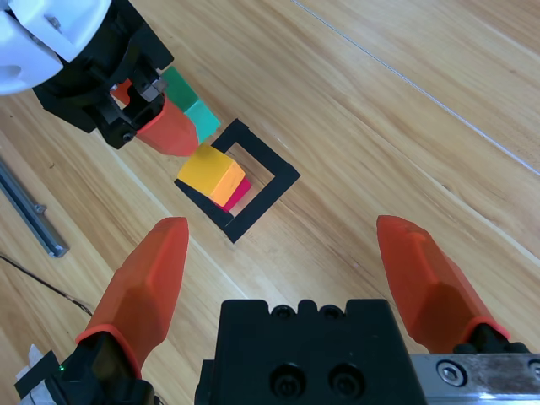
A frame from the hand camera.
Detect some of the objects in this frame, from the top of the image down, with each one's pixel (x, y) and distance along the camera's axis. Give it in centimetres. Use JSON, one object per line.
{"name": "green block", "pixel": [178, 91], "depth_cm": 22.7}
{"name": "yellow block", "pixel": [208, 171], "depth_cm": 28.4}
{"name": "black square frame", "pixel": [285, 175], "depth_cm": 35.7}
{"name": "pink block", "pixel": [245, 186], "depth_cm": 34.7}
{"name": "gray metal rail", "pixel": [32, 213], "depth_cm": 38.5}

